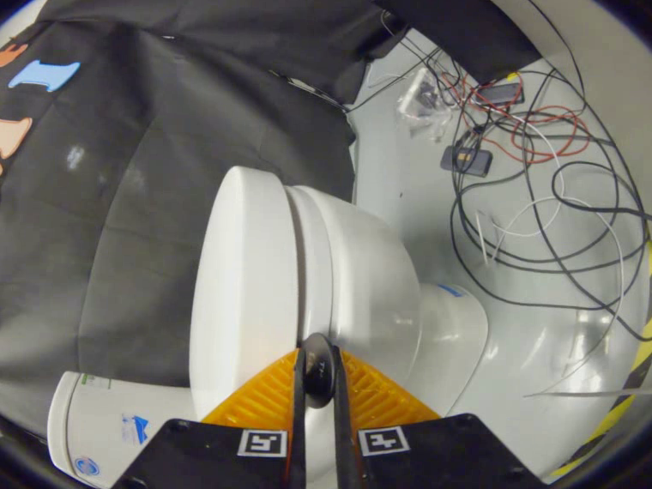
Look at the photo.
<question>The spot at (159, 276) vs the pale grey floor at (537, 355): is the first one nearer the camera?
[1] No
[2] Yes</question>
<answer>1</answer>
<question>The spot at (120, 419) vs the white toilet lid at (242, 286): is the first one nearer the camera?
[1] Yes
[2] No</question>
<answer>2</answer>
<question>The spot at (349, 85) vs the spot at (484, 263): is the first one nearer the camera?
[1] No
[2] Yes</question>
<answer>1</answer>
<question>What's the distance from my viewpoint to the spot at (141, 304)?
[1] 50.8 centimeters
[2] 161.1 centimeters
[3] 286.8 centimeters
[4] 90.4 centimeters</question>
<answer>1</answer>
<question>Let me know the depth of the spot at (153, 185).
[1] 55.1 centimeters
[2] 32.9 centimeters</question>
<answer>1</answer>
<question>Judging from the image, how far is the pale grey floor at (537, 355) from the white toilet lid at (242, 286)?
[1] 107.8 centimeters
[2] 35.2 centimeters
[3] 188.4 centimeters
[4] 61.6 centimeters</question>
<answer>2</answer>
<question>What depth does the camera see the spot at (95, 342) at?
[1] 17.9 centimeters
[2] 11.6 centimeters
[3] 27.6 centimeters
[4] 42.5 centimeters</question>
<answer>4</answer>
